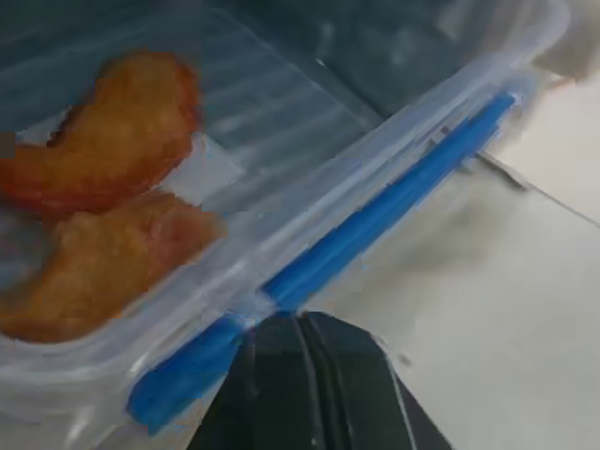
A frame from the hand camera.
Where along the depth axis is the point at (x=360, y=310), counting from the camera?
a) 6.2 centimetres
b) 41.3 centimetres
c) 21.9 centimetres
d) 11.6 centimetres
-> c
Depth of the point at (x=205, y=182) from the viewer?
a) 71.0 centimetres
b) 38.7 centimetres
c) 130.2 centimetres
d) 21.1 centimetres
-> d
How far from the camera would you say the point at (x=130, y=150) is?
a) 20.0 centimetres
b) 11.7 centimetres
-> a
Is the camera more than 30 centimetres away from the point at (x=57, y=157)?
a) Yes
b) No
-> b
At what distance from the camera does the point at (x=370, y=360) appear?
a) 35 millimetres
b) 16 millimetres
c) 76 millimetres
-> c
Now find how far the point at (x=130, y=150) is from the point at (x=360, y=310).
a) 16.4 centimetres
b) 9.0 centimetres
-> b
